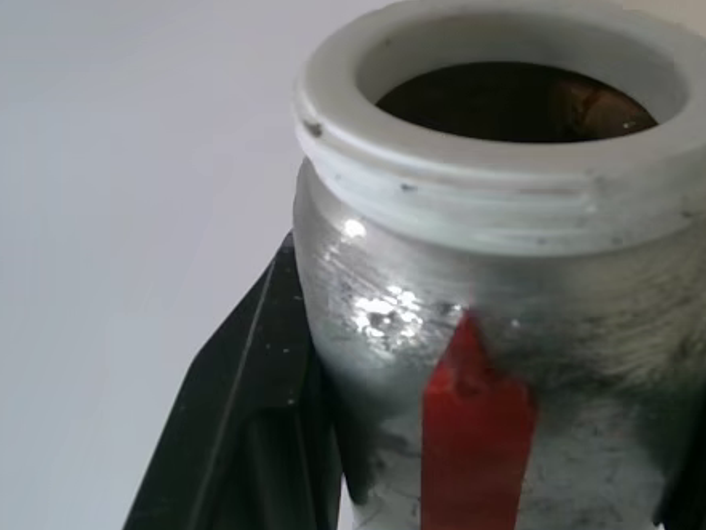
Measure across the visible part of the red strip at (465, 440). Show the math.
Actual size: about 1.0 cm
Opposite edges: (424, 439), (531, 442)
Size in pixels = sqrt((531 - 424)^2 + (442 - 439)^2) = 107 px
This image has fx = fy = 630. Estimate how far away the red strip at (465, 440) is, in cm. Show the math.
Depth = focal length * actual size / size in pixels = 630 * 1.0 / 107 = 5.9 cm
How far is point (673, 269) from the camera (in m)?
0.055
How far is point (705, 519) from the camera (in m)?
0.068
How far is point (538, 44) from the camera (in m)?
0.066
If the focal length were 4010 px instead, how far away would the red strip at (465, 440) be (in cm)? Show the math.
Depth = focal length * actual size / size in pixels = 4010 * 1.0 / 107 = 37.5 cm
